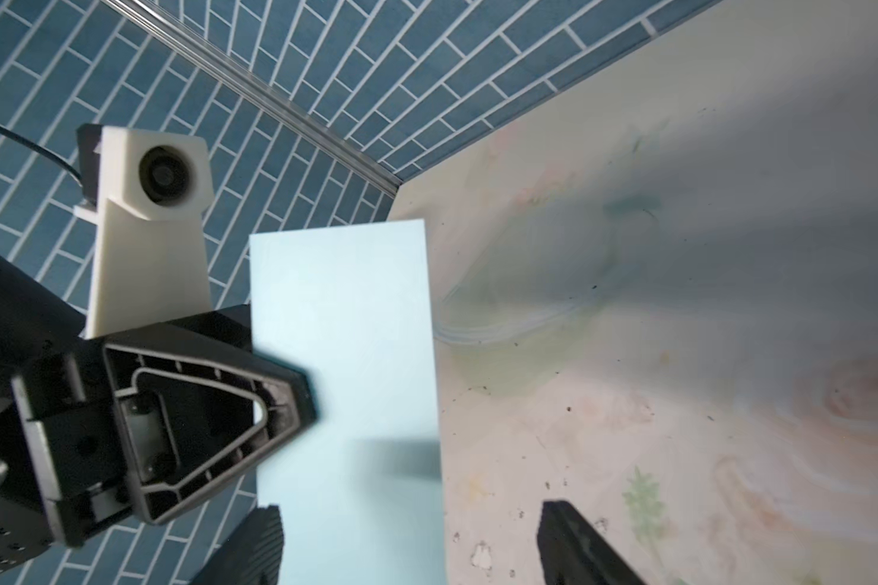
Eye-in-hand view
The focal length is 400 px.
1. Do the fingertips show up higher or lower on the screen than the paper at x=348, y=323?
lower
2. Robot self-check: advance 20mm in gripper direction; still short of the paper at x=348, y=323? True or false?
true
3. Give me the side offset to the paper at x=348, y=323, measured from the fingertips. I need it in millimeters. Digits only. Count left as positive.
16
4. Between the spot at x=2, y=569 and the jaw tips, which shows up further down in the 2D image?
the spot at x=2, y=569
